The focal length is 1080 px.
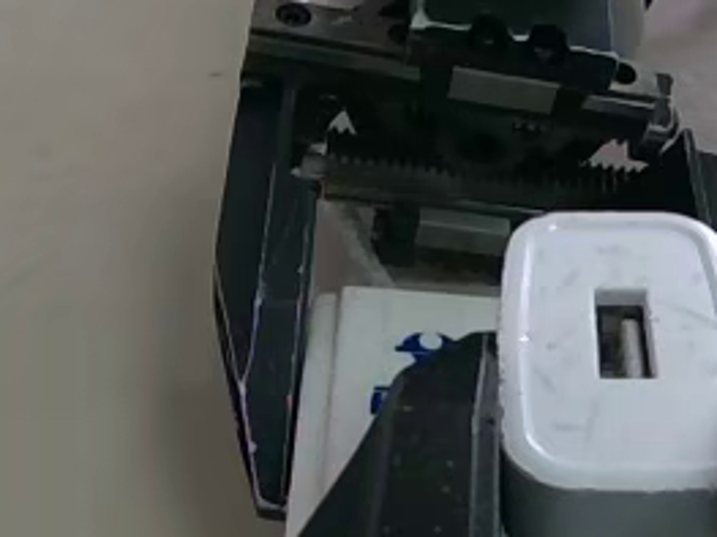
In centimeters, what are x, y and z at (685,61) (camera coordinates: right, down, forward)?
(9.4, -6.0, 30.2)

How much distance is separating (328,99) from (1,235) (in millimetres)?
90

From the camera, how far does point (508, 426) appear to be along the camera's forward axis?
89mm

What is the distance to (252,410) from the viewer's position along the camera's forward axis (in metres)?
0.165

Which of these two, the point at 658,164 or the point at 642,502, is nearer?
the point at 642,502

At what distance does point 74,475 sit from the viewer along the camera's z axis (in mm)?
191

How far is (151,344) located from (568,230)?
12.4cm

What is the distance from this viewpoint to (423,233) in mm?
206

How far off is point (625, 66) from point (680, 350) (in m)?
0.111

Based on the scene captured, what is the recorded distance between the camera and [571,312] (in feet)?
0.323

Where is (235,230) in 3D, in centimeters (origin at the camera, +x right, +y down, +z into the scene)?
(-1.9, -0.6, 18.1)

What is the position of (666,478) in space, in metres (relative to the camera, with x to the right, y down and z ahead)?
(0.025, 0.017, 0.083)

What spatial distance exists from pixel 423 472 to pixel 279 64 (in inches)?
4.78

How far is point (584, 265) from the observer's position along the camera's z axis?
104 mm

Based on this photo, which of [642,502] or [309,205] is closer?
[642,502]

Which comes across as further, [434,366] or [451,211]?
[451,211]

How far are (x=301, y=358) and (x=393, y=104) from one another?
4.9 centimetres

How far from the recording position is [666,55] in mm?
303

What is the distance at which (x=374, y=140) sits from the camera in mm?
198

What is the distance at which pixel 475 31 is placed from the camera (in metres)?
0.179
